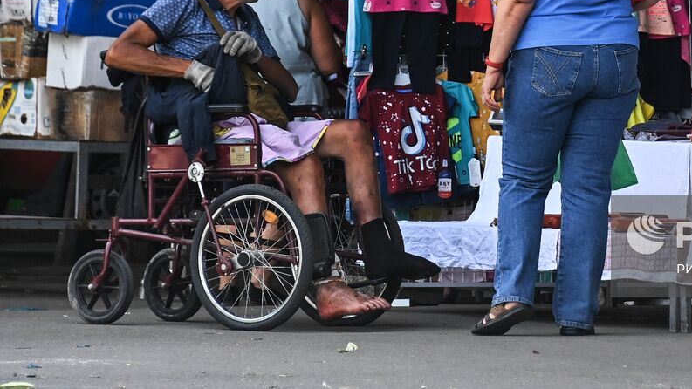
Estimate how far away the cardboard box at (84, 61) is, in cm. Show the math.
Edge pixels: (48, 40), (114, 40)
Actual size ~ 33.5 cm
Size in pixels = 114 - 48 = 66 px
Focal length ~ 3510 px
Distance from the camera = focal length * actual size / size in pixels = 3510 * 33.5 / 66 = 1781.6 cm
